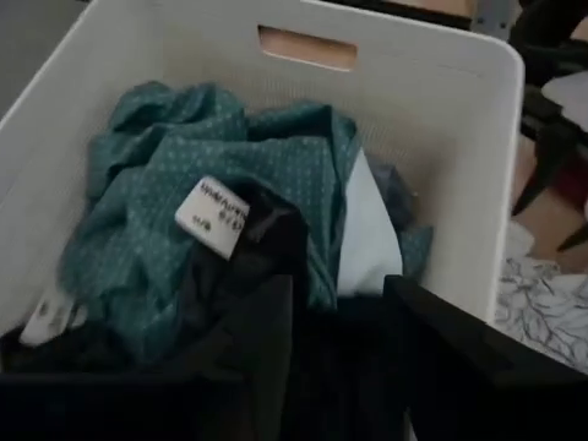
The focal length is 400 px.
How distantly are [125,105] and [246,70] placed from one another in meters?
0.097

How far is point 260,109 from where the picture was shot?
1.143ft

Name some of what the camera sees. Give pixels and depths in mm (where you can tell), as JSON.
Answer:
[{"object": "black fabric", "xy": [214, 320]}, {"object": "teal cloth", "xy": [153, 184], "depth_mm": 269}, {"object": "black garment", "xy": [276, 250], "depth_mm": 251}]

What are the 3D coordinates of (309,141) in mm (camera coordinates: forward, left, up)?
(291, -11, 58)

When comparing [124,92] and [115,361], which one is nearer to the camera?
[115,361]

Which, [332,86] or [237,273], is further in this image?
[332,86]

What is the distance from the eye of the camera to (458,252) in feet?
0.814

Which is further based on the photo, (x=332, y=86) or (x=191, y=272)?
(x=332, y=86)

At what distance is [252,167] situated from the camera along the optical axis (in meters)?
0.276

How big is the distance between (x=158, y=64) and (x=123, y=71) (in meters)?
0.036

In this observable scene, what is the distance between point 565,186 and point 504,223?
0.988 feet

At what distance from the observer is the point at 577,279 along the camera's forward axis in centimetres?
35.3

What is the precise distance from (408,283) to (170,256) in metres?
0.195

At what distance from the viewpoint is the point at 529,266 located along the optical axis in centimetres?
36.9

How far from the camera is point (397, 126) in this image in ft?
1.050

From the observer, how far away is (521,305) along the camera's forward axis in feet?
1.145

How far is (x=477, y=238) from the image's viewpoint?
22.7 cm

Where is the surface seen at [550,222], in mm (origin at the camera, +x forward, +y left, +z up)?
(424, -281, -2)
